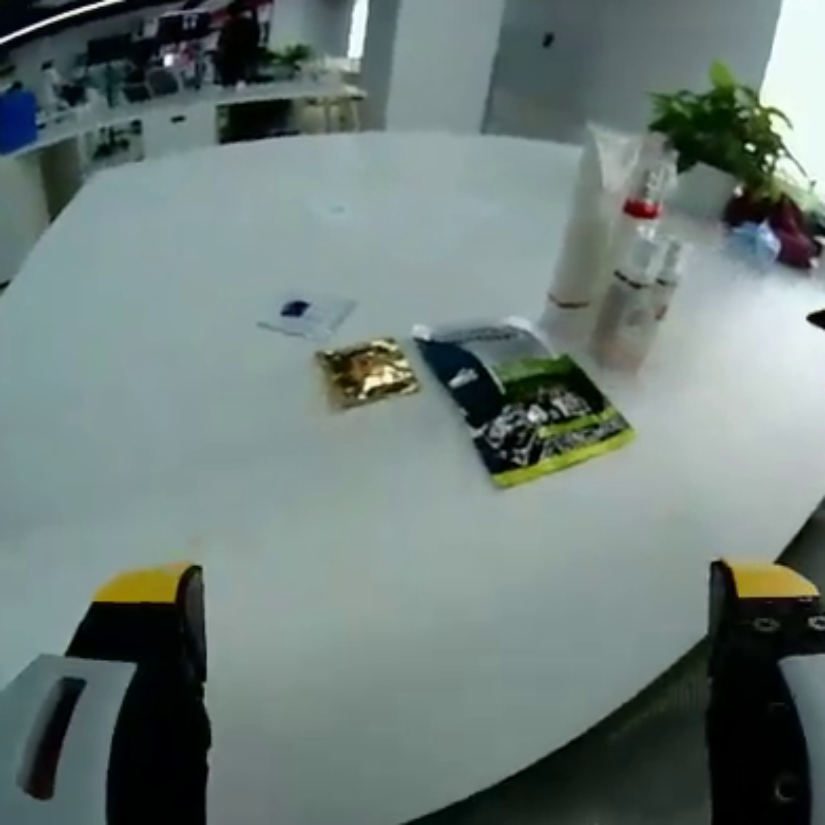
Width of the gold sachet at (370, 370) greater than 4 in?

no

